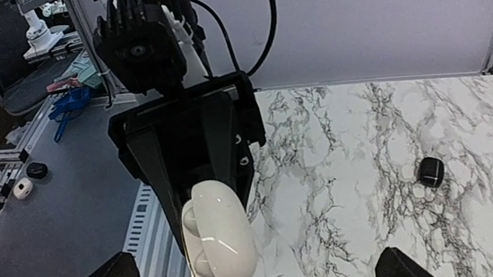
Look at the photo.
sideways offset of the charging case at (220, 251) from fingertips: 0.015 metres left
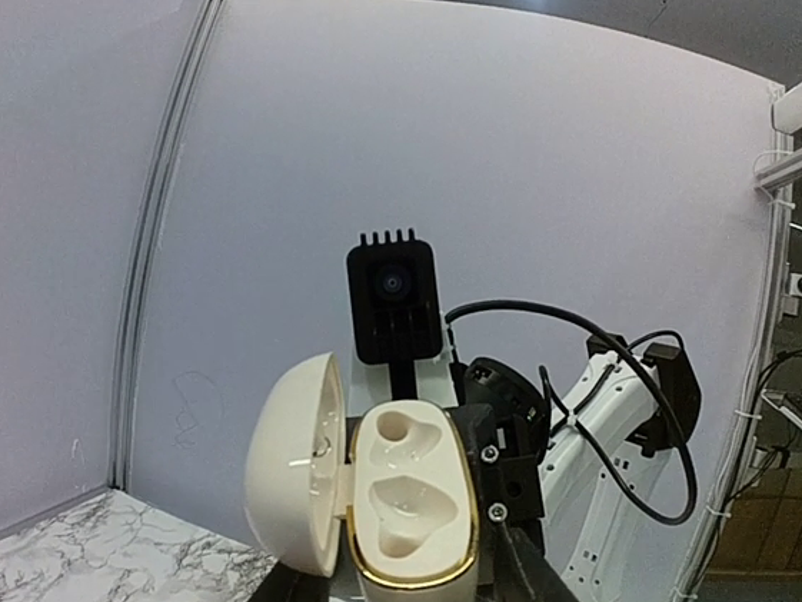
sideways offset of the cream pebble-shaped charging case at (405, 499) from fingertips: 0.001 metres left
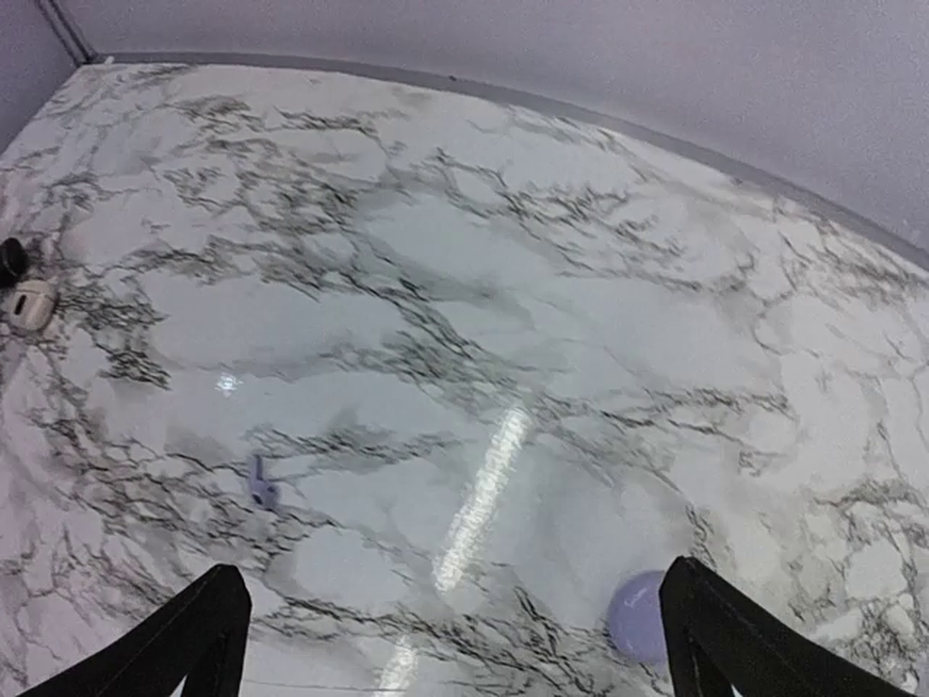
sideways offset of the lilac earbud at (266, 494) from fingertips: 0.108 metres left
